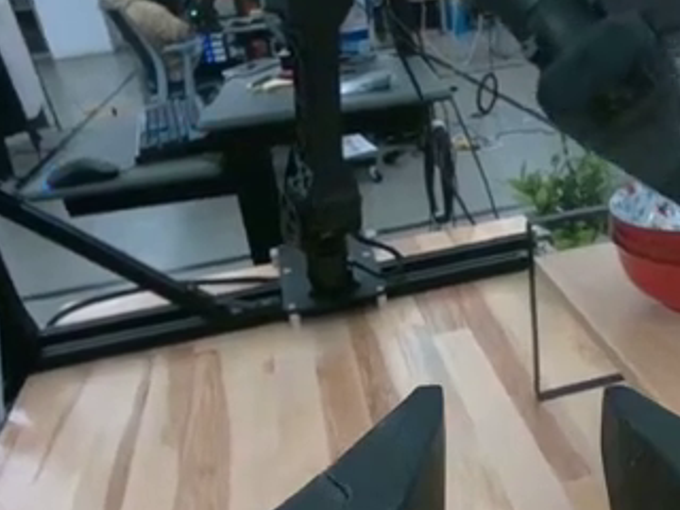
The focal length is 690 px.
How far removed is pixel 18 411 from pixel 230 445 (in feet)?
0.866

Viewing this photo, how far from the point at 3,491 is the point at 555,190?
2.107ft

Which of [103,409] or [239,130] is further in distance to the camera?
[239,130]

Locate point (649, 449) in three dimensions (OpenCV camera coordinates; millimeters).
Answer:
(37, 23, 77)

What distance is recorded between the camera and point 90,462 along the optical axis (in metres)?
0.673

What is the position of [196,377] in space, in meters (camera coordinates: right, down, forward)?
(-0.151, 0.133, 0.776)

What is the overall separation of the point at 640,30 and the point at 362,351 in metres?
0.508

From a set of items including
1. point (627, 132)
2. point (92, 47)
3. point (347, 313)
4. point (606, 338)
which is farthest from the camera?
point (92, 47)

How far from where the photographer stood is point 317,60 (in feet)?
2.258

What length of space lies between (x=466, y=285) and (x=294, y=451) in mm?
339

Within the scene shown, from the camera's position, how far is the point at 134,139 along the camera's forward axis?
1514mm

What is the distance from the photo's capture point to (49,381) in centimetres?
82.4

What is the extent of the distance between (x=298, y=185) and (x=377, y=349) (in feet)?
0.657

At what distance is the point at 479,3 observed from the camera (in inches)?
16.92

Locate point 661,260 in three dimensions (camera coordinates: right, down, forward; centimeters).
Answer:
(20.3, 0.3, 41.0)

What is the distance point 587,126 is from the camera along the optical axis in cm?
36.4

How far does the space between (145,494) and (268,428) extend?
4.70 inches

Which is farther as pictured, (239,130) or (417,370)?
(239,130)

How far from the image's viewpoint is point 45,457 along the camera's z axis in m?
0.694

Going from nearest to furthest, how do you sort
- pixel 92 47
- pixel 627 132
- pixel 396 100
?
pixel 627 132 < pixel 396 100 < pixel 92 47

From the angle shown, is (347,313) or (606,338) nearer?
(606,338)

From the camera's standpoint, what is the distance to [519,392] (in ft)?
2.104

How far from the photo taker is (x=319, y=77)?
70.0 cm
